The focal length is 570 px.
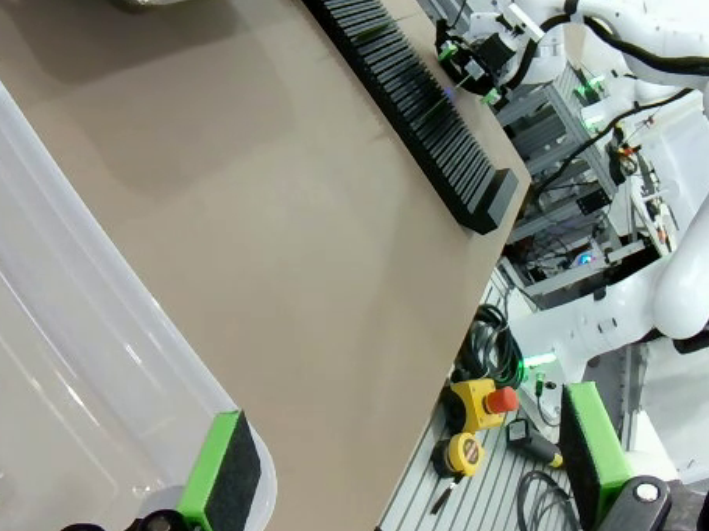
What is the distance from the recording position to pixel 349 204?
63.7 cm

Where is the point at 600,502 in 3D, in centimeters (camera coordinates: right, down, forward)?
(4.6, 4.4, 9.2)

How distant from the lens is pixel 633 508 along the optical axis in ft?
0.271

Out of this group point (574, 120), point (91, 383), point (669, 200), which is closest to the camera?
point (91, 383)

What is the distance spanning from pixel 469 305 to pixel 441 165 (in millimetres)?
204

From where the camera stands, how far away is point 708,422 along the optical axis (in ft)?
7.956

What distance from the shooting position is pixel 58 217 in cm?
27.8

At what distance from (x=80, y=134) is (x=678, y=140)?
3.033 m

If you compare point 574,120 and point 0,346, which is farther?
point 574,120

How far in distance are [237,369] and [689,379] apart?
3.026m

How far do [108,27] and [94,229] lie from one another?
11.76 inches

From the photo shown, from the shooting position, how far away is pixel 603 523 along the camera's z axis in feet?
0.265

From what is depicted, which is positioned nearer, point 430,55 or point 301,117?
point 301,117

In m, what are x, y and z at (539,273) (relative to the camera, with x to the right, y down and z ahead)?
(1.015, 0.046, 2.985)

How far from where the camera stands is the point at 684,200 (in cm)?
272.4

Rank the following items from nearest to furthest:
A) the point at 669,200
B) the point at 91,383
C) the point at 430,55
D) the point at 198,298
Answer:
the point at 91,383, the point at 198,298, the point at 430,55, the point at 669,200

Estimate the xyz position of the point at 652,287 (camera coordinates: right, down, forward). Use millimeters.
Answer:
(489, 38, 841)

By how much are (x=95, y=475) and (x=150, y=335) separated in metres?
0.117

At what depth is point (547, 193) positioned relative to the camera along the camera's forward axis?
2.551 meters

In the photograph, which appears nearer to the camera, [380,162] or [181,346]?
[181,346]

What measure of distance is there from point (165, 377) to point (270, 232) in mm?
237

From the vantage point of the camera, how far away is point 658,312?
78.9 cm

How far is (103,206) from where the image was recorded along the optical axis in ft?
1.316
